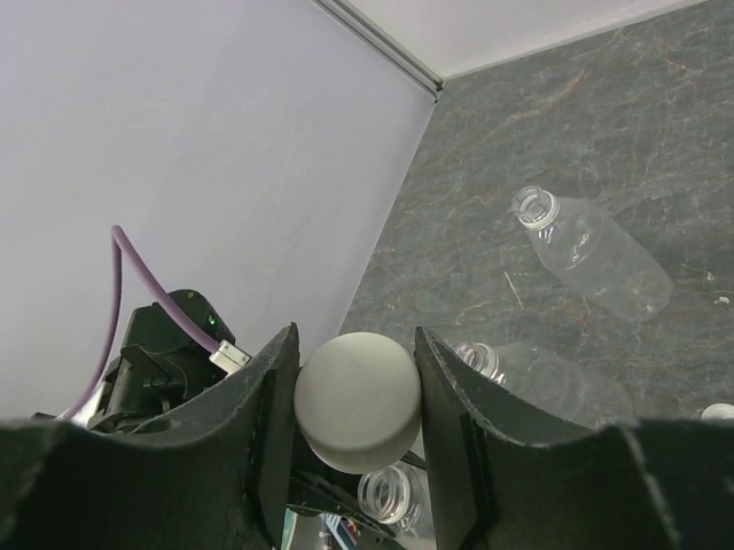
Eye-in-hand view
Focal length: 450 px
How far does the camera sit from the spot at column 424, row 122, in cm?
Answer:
100
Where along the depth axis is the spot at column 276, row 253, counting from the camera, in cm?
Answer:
89
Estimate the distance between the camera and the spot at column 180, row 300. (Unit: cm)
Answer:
33
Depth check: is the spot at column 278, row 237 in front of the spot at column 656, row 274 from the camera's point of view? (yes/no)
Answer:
no
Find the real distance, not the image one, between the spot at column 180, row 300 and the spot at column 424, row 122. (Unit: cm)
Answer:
81
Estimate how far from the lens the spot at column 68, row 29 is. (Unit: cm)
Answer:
67
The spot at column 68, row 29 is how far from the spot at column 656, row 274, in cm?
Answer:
85
